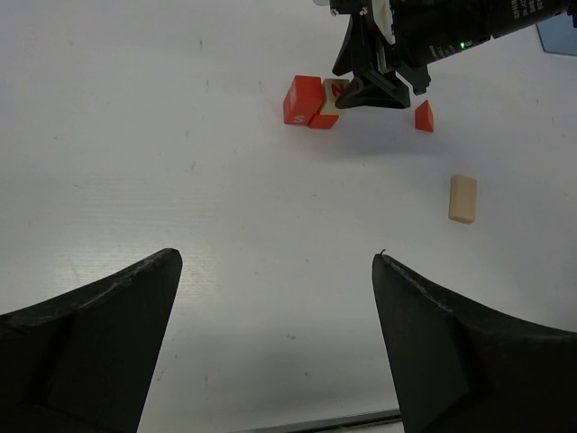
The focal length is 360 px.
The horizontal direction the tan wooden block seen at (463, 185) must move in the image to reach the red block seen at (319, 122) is left.
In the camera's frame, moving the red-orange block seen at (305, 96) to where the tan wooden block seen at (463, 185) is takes 21.1 centimeters right, 8.6 centimeters down and 8.1 centimeters forward.
